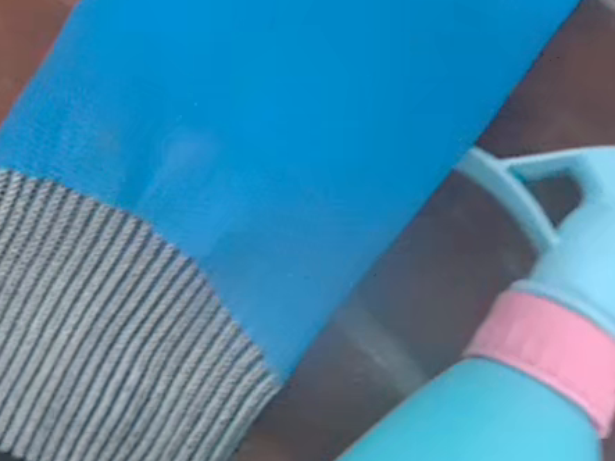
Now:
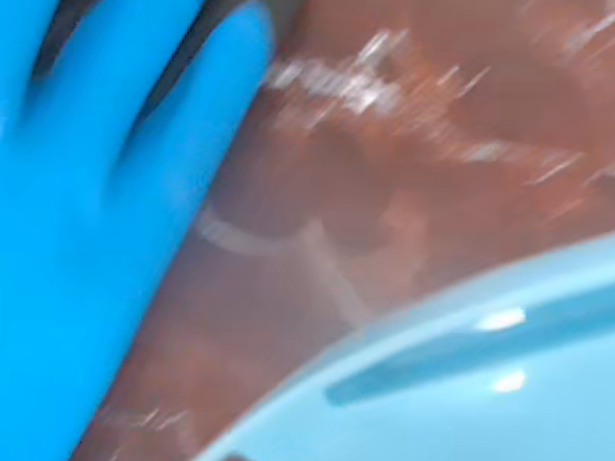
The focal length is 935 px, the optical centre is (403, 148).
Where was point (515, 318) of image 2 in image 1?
moved
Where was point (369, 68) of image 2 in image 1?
out of view
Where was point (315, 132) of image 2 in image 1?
out of view
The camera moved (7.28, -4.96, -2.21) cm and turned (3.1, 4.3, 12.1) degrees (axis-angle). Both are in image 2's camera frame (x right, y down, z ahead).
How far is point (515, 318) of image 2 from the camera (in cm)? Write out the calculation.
Same point in image 1: it moved, so can't triangulate
Depth ≈ 7.2 cm
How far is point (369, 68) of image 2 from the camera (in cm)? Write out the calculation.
Same point in image 1: out of view, so can't triangulate
Depth ≈ 25.4 cm
